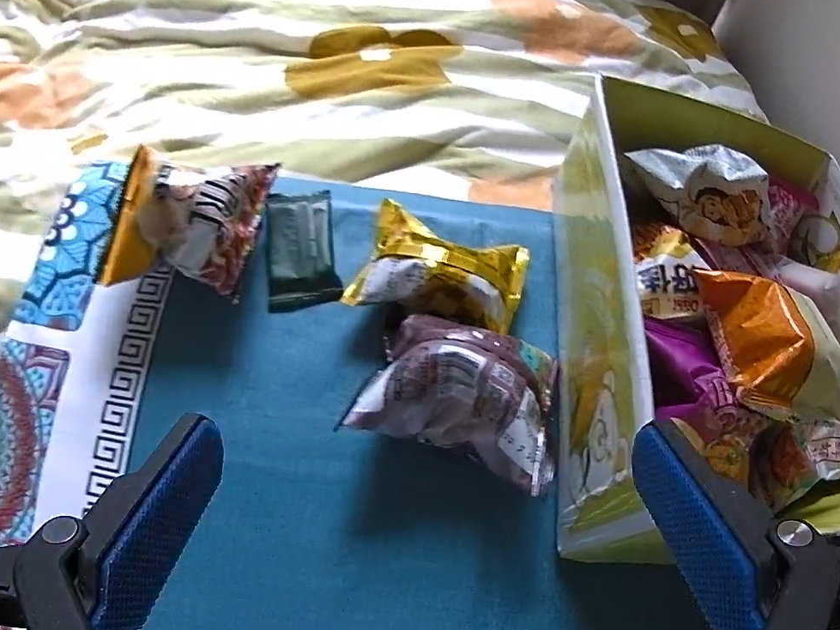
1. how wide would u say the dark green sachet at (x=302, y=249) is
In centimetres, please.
Probably around 5.0 cm.
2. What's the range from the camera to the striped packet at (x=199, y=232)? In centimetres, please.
It's roughly 30.3 cm from the lens.
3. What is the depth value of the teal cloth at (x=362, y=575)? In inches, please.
It's 10.4 in away.
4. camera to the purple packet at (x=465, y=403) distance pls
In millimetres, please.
The depth is 276 mm.
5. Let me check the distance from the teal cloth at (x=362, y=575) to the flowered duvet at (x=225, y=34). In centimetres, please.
Close to 83.3 cm.
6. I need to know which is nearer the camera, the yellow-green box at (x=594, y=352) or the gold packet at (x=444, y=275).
The yellow-green box, I think.
